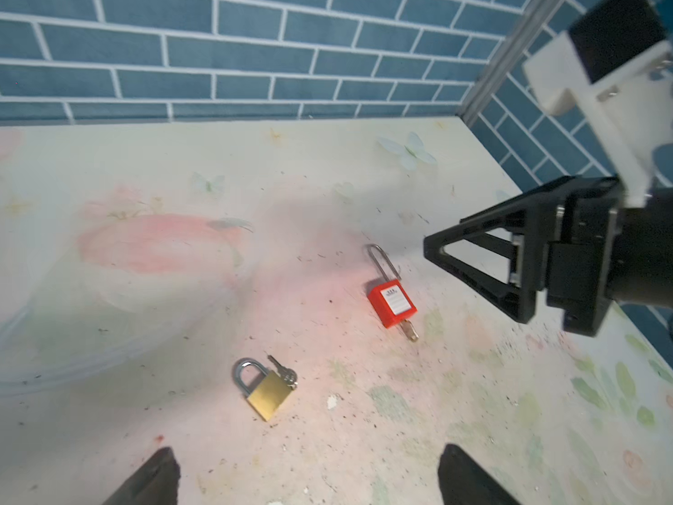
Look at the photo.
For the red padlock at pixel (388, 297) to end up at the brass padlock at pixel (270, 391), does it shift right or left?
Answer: left
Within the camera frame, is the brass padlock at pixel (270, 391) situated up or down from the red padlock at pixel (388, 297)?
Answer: down
